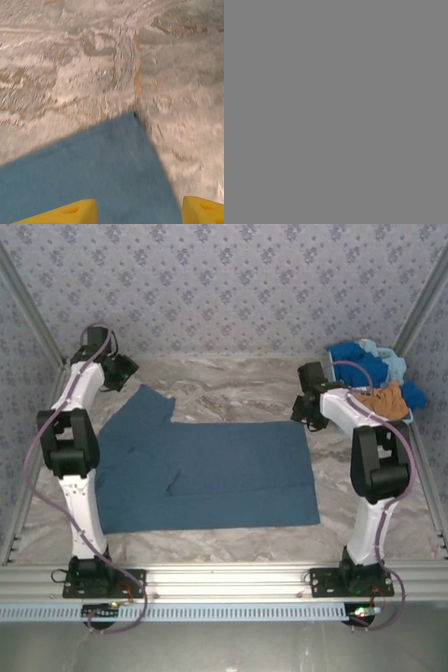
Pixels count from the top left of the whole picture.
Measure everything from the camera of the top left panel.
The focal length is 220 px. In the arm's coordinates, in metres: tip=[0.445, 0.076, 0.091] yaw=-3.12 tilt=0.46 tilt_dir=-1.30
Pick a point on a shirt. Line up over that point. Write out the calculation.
Shirt: pixel (98, 170)
Spot straight below the gripper: (150, 173)
Offset right in the picture: about -0.040 m
Offset up in the picture: about 0.002 m
Picture right, in the arm's axes = (cos(yaw), sin(yaw)) = (cos(-3.12), sin(-3.12)) = (-1.000, -0.022)
Picture up, in the arm's axes = (-sin(yaw), cos(yaw)) = (0.022, -1.000)
Move = offset right * picture right + offset up * picture up = -0.040 * (-1.000, -0.022) + 0.002 * (0.022, -1.000) = (0.040, -0.001) m
Goal = tip + move = (0.445, 0.076) + (0.040, -0.001) = (0.485, 0.075) m
Distance to move = sqrt(0.040^2 + (-0.001)^2) = 0.040 m
Lined up before the move (within 0.02 m)? 0.040 >= 0.02, so no
